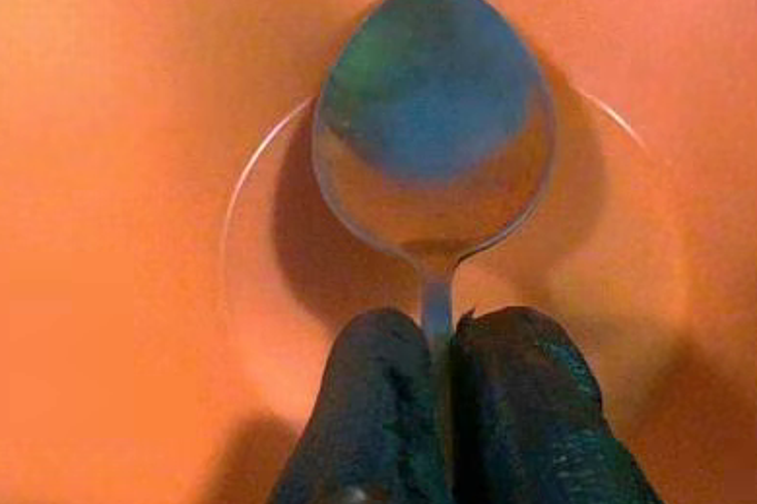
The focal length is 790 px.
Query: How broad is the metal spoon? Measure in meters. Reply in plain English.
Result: Looks like 0.043 metres.
